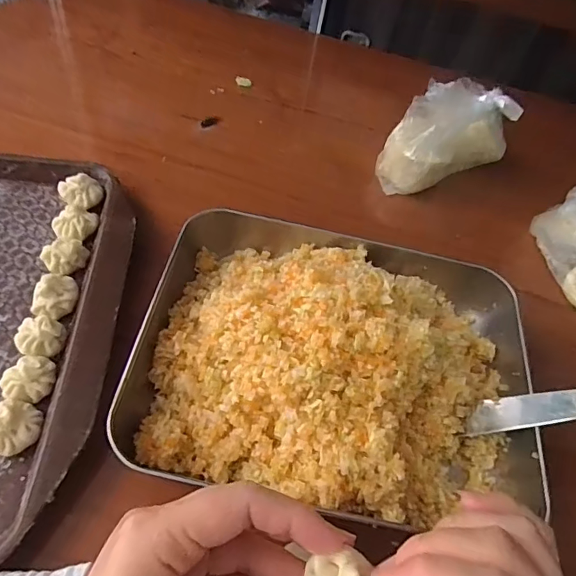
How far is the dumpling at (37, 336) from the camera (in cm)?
30.5
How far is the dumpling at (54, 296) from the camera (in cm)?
32.5
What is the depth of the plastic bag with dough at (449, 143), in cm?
46.2
